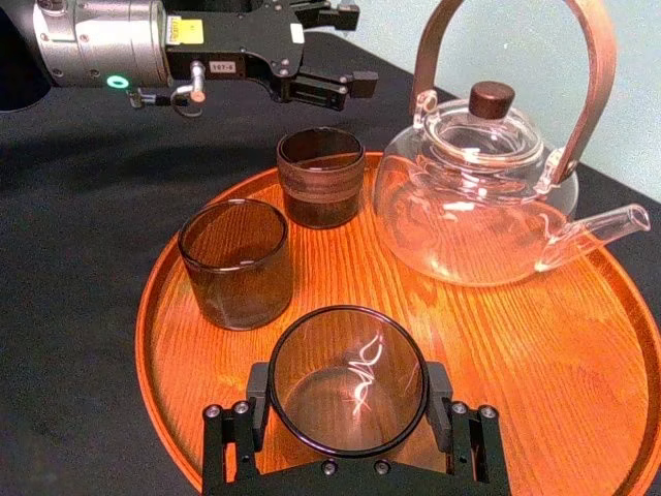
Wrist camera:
Q1. Which of the surface at (317, 265) and the surface at (465, 40) is at the greater distance from the camera? Tell me briefly.
A1. The surface at (465, 40), it's more distant.

Q2. Distance from camera to the surface at (425, 202): does it exceed 10 centimeters? Yes or no?
A2. yes

Q3. Is the surface at (250, 313) farther from the camera than the surface at (134, 481), or is it the other way around? Tell me briefly.
A3. The surface at (250, 313), it's more distant.

Q4. Tell me the distance from the viewpoint to the surface at (439, 247). Tell me briefly.
A4. 27.2 centimeters from the camera.

